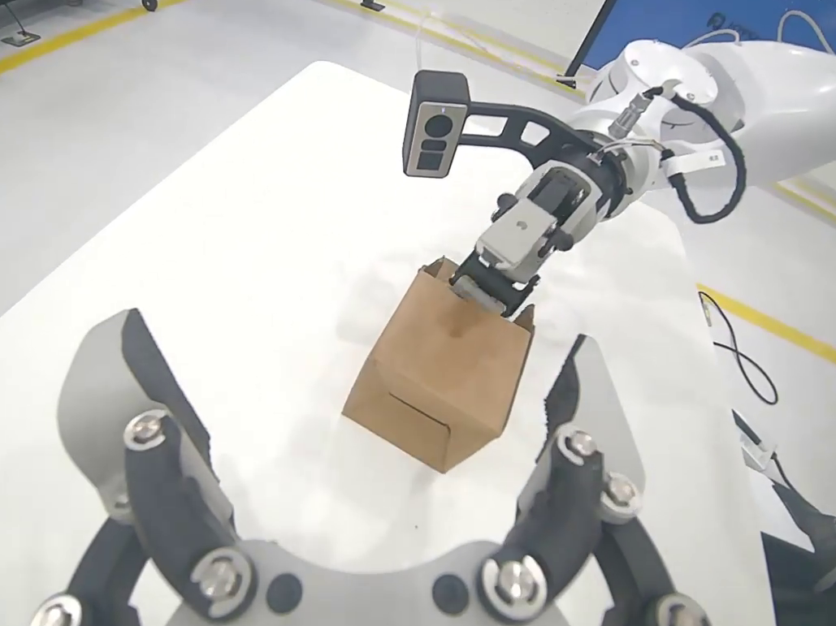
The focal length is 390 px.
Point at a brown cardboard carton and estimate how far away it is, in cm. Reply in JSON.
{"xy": [438, 383], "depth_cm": 20.4}
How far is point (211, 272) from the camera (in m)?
0.307
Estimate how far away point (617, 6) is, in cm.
216.2
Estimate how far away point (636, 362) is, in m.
0.374
